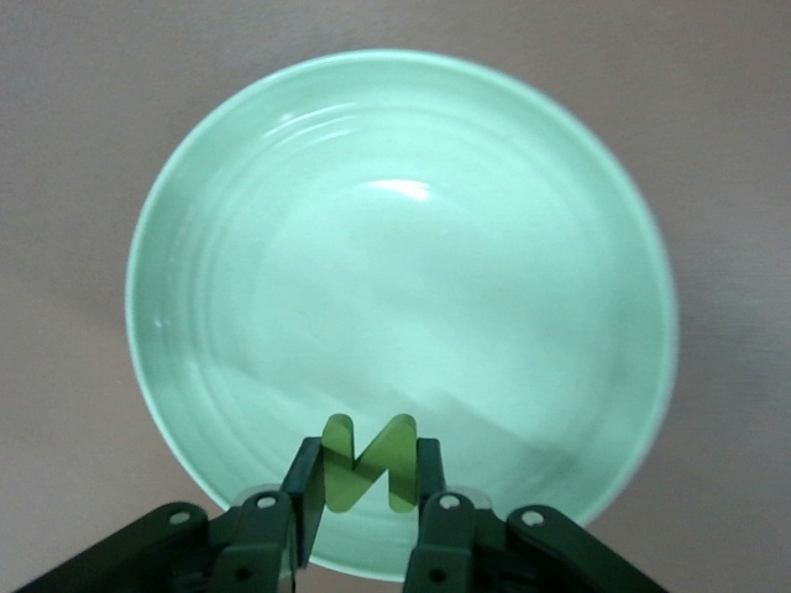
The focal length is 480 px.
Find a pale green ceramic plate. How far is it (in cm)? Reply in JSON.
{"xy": [249, 222], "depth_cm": 18.8}
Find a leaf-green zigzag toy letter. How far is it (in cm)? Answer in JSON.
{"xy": [367, 462], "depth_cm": 14.9}
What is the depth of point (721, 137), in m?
0.163
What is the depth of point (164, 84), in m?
0.188
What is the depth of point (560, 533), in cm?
10.4
